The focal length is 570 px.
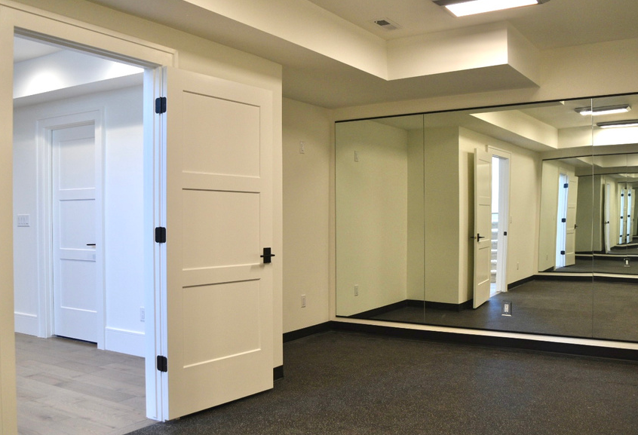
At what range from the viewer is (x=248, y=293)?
3806 mm

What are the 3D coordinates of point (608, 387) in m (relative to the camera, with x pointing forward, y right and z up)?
(3.96, 2.00, -1.18)

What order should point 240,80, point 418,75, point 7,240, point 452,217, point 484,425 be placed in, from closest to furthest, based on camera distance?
point 7,240, point 484,425, point 240,80, point 418,75, point 452,217

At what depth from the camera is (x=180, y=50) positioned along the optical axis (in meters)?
3.50

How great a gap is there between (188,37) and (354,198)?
2.80 metres

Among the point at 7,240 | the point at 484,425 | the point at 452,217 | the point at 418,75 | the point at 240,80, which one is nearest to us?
the point at 7,240

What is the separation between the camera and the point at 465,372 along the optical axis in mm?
4351

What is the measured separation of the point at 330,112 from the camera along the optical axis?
6.01 meters

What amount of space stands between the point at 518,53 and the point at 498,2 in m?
0.74

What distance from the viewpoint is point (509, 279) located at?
527 centimetres

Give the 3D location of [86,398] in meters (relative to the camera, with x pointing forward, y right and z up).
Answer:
(3.73, -1.56, -1.21)

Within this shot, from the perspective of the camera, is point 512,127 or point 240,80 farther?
point 512,127

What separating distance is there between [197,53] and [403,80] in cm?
187

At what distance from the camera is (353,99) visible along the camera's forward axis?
5.52 m

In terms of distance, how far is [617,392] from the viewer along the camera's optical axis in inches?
152

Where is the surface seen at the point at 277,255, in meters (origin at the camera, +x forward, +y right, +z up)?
(4.14, -0.30, -0.28)

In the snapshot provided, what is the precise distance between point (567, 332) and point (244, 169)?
123 inches

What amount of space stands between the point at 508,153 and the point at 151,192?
3333mm

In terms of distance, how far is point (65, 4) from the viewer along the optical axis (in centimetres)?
284

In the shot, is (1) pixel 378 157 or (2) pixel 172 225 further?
(1) pixel 378 157

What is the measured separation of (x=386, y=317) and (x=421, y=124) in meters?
1.94

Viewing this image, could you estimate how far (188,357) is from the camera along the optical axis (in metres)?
3.39

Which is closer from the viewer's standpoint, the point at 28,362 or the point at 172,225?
the point at 172,225
